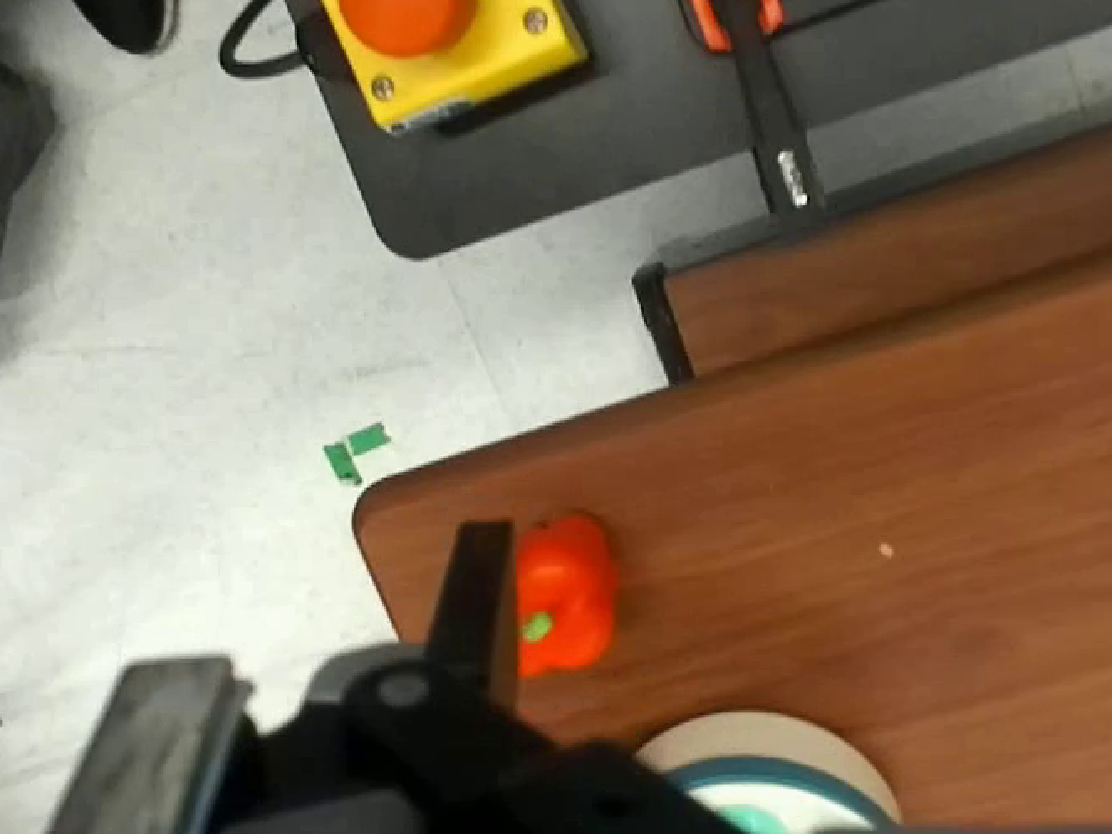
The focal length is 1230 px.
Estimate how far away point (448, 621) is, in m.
0.13
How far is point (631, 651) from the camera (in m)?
0.48
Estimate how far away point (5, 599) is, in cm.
138.0
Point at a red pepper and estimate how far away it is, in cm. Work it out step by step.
Position in the image: (564, 559)
Endpoints: (563, 516), (569, 668)
Apparent span = sqrt((569 - 563)^2 + (668 - 516)^2) = 152 px
Physical span: about 5.6 cm
Depth = focal length * physical span / apparent span = 1230 * 5.6 / 152 = 45.3 cm
